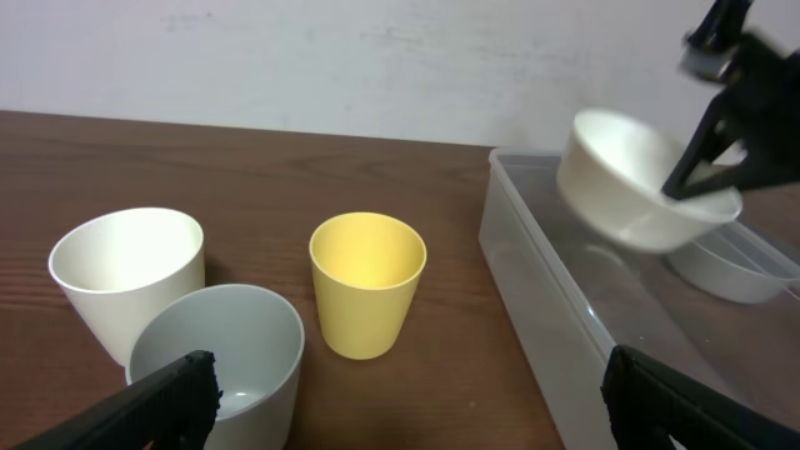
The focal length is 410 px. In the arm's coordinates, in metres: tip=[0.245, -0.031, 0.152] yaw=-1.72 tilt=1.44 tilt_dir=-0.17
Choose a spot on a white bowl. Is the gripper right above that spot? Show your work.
White bowl: at (604, 193)
Where the gripper would land: below the image
Offset right in the image ≈ 0.143 m
Offset up in the image ≈ 0.179 m
Image right, in the arm's axes = (cos(yaw), sin(yaw)) = (cos(-1.72), sin(-1.72)) = (-0.149, -0.989)
Image up, in the arm's axes = (-sin(yaw), cos(yaw)) = (0.989, -0.149)
Move = offset right × image right + offset up × image up = 0.143 × (-0.149, -0.989) + 0.179 × (0.989, -0.149) = (0.156, -0.168) m
New position = tip + move = (0.245, -0.031) + (0.156, -0.168) = (0.401, -0.199) m
Distance to move = √(0.156² + (-0.168)²) = 0.229 m
Lined up (within 0.02 m)? 0.229 ≥ 0.02, so no
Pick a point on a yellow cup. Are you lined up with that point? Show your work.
Yellow cup: at (368, 250)
Where the gripper would land: below the image
Offset right in the image ≈ -0.009 m
Offset up in the image ≈ 0.181 m
Image right, in the arm's axes = (cos(yaw), sin(yaw)) = (cos(-1.72), sin(-1.72)) = (-0.149, -0.989)
Image up, in the arm's axes = (-sin(yaw), cos(yaw)) = (0.989, -0.149)
Move = offset right × image right + offset up × image up = -0.009 × (-0.149, -0.989) + 0.181 × (0.989, -0.149) = (0.180, -0.018) m
New position = tip + move = (0.245, -0.031) + (0.180, -0.018) = (0.425, -0.049) m
Distance to move = √(0.180² + (-0.018)²) = 0.181 m
Lined up (within 0.02 m)? 0.181 ≥ 0.02, so no
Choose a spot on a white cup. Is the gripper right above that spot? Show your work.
White cup: at (126, 260)
Where the gripper would land: below the image
Offset right in the image ≈ -0.166 m
Offset up in the image ≈ 0.148 m
Image right, in the arm's axes = (cos(yaw), sin(yaw)) = (cos(-1.72), sin(-1.72)) = (-0.149, -0.989)
Image up, in the arm's axes = (-sin(yaw), cos(yaw)) = (0.989, -0.149)
Move = offset right × image right + offset up × image up = -0.166 × (-0.149, -0.989) + 0.148 × (0.989, -0.149) = (0.171, 0.142) m
New position = tip + move = (0.245, -0.031) + (0.171, 0.142) = (0.416, 0.111) m
Distance to move = √(0.171² + 0.142²) = 0.222 m
Lined up (within 0.02 m)? 0.222 ≥ 0.02, so no
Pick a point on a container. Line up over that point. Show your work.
Container: at (709, 336)
Where the gripper would land: below the image
Offset right in the image ≈ 0.300 m
Offset up in the image ≈ 0.183 m
Image right, in the arm's axes = (cos(yaw), sin(yaw)) = (cos(-1.72), sin(-1.72)) = (-0.149, -0.989)
Image up, in the arm's axes = (-sin(yaw), cos(yaw)) = (0.989, -0.149)
Move = offset right × image right + offset up × image up = 0.300 × (-0.149, -0.989) + 0.183 × (0.989, -0.149) = (0.136, -0.324) m
New position = tip + move = (0.245, -0.031) + (0.136, -0.324) = (0.381, -0.355) m
Distance to move = √(0.136² + (-0.324)²) = 0.351 m
Lined up already (within 0.02 m)? 0.351 ≥ 0.02, so no
